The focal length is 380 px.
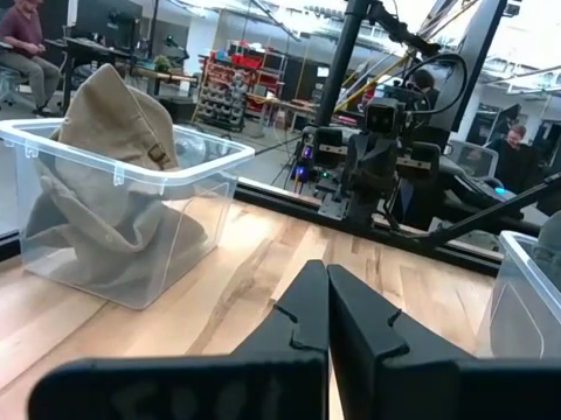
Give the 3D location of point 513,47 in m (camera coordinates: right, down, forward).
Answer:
(2.079, -1.454, 3.272)

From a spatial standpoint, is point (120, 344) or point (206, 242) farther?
point (206, 242)

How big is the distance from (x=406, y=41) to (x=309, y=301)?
1057 millimetres

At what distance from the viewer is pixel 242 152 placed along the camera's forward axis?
0.489 metres

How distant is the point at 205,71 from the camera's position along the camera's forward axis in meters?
3.712

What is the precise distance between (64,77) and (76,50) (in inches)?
16.35

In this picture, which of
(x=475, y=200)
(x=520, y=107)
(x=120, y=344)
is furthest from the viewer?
(x=520, y=107)

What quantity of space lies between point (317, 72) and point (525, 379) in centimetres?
389.9

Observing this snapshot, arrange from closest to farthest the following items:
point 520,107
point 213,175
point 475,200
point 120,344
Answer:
point 120,344
point 213,175
point 475,200
point 520,107

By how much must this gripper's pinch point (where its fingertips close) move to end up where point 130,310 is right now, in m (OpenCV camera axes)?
(-0.162, 0.080, 0.268)

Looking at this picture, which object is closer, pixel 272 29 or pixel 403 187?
pixel 403 187

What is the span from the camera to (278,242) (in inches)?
24.00

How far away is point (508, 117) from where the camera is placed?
11.249 feet

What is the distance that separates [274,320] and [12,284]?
1.316ft

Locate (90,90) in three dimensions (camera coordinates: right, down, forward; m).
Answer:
(-0.188, -0.119, 0.383)

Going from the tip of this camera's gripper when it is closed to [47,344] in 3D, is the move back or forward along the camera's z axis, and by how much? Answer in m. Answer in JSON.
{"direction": "forward", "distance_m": 0.205}

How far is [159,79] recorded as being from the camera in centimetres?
322.7

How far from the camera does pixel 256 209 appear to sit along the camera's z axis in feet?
2.365

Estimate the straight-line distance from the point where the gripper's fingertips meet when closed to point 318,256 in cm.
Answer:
48.9

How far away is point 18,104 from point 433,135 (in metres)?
3.777

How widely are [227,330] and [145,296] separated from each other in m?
0.088

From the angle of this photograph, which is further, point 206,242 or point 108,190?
point 206,242

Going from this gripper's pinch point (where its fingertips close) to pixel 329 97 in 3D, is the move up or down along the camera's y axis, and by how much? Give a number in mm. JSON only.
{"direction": "up", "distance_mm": 311}

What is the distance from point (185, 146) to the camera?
1.785 ft

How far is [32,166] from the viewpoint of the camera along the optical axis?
1.129ft

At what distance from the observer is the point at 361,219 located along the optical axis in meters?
0.691

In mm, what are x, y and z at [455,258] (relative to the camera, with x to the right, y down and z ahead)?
(328, 91, 695)
